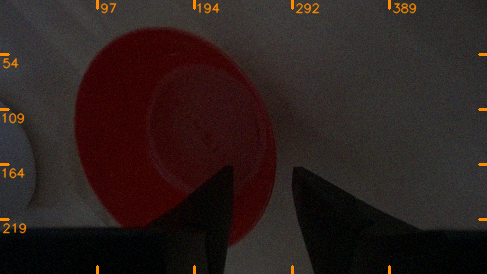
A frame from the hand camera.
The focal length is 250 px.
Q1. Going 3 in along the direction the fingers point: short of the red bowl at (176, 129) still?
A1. Nope.

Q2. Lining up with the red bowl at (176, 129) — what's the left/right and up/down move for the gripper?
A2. 2.2 in left; 0.1 in up.

